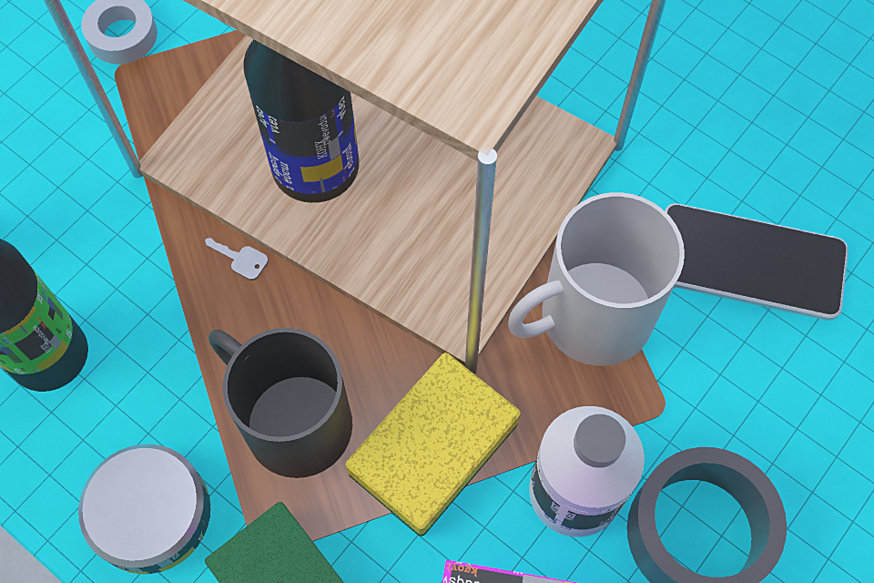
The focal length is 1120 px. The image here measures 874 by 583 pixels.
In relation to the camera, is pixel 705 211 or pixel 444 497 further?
pixel 705 211

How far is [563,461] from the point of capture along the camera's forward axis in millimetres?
694

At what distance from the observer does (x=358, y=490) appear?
798mm

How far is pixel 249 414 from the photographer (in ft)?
2.665

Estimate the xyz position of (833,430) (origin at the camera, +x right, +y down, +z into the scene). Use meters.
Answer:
(0.289, 0.101, 0.817)

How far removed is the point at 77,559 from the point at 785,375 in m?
0.526

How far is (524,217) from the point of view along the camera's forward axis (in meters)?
0.872

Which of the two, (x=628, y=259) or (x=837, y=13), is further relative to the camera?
(x=837, y=13)

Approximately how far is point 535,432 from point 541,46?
335 millimetres

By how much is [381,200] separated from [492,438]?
214 millimetres

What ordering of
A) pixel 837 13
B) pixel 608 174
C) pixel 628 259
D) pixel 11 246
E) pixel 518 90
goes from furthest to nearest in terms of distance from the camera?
pixel 837 13, pixel 608 174, pixel 628 259, pixel 11 246, pixel 518 90

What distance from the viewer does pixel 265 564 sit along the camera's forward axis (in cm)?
73.9

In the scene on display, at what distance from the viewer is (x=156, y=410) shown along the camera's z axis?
0.824 m

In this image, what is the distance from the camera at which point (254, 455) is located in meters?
0.799

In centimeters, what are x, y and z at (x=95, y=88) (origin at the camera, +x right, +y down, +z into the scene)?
(-23.8, -14.1, 78.1)

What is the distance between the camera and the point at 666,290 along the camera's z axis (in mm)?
736

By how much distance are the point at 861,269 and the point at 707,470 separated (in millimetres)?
219
